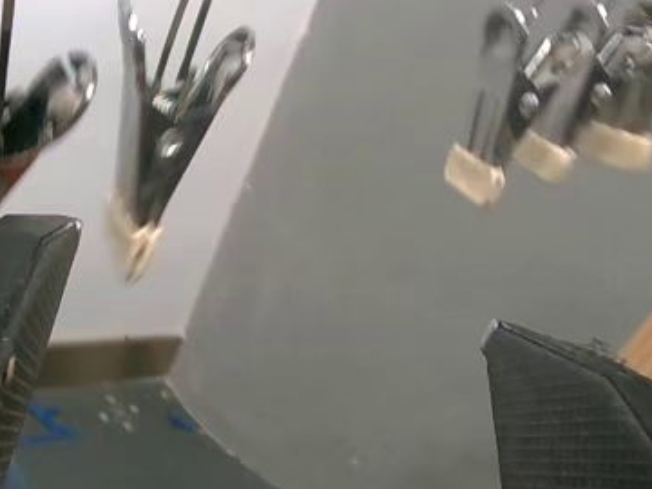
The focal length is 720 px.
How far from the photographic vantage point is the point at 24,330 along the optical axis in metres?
0.068

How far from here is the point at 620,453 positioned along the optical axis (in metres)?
0.076

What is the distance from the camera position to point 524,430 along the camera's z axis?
0.093 meters

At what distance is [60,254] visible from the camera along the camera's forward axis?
8.4cm

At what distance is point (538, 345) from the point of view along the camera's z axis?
0.096 metres

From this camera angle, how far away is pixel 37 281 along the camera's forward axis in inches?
2.85

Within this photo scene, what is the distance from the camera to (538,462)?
0.088m

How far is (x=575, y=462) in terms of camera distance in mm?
81
